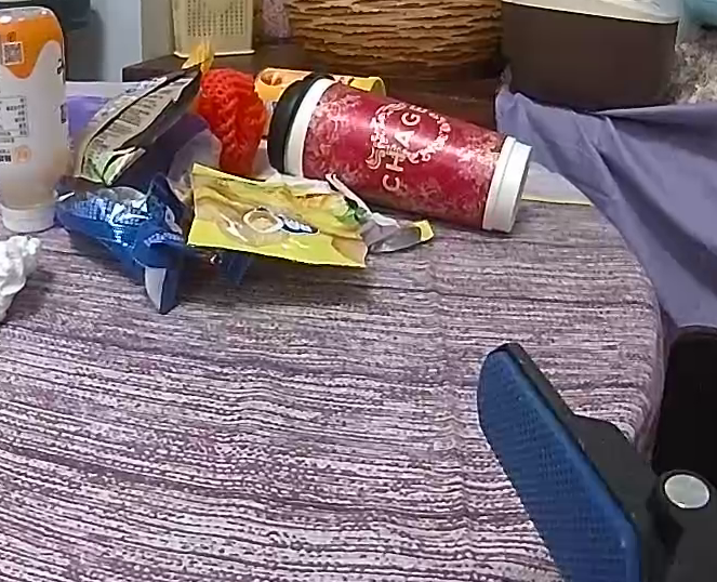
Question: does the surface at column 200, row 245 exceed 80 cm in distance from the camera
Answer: no

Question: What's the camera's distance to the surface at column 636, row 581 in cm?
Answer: about 7.2 cm

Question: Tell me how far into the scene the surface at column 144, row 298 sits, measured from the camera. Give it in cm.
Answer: about 34.3 cm

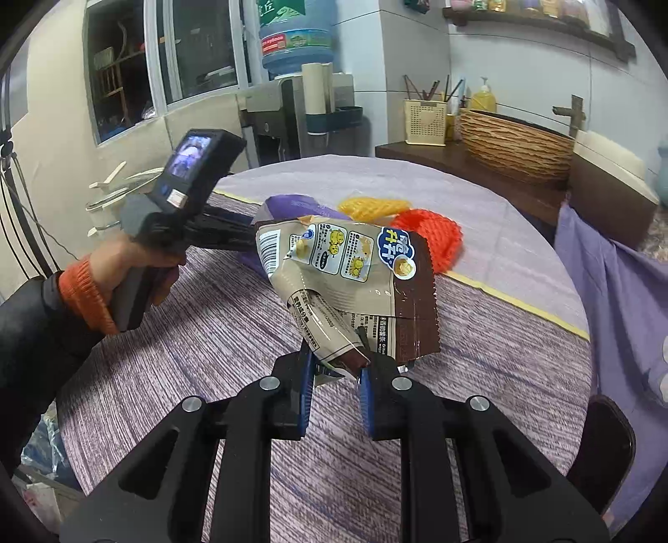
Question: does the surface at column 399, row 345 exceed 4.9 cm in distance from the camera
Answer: yes

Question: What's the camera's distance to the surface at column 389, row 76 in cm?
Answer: about 63.2 cm

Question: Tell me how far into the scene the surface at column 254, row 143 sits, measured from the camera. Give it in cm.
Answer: about 95.3 cm

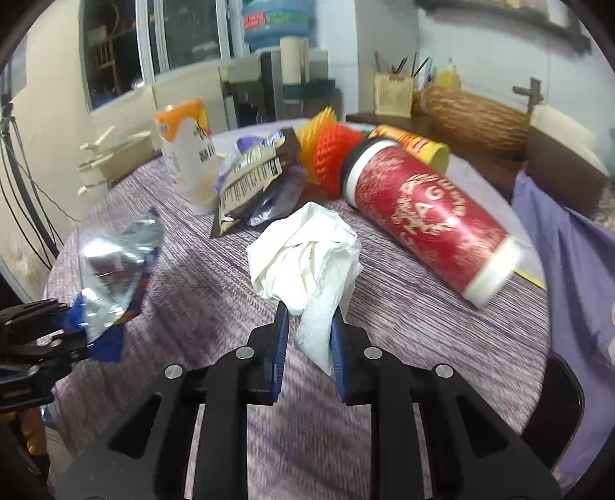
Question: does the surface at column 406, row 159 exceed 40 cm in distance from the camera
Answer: no

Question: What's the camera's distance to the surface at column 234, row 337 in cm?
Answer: about 16.0 cm

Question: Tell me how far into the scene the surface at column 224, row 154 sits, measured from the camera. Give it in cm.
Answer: about 44.1 cm

